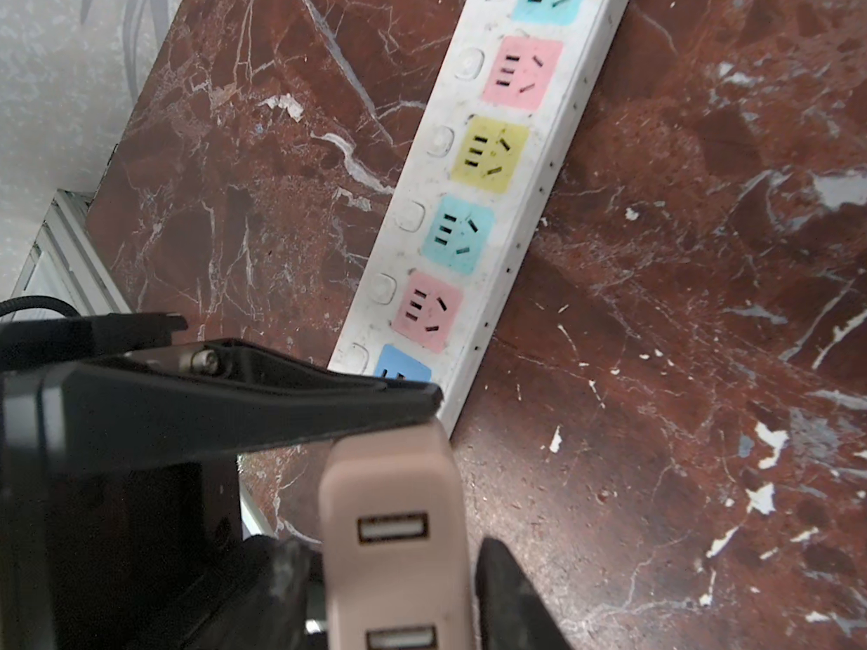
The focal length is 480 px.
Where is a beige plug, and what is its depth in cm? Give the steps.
Position in the image: (391, 488)
Opposite edges: (324, 569), (467, 559)
Span in the image = √((467 − 324)² + (569 − 559)²) = 143 px
True span ≈ 2.5 cm
Depth = focal length × true span ÷ span in the image = 480 × 2.5 ÷ 143 = 8.4 cm
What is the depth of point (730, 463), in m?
0.204
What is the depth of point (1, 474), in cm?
10.2
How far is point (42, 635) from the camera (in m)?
0.096
